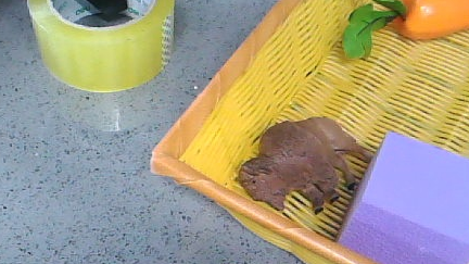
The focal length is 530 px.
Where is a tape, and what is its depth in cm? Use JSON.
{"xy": [106, 58], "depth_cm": 39.0}
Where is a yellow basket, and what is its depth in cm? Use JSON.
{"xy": [444, 92], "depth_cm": 40.6}
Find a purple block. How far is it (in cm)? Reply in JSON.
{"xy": [418, 217], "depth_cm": 27.2}
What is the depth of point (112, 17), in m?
0.452
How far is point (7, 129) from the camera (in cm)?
39.1
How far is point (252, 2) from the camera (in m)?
0.469
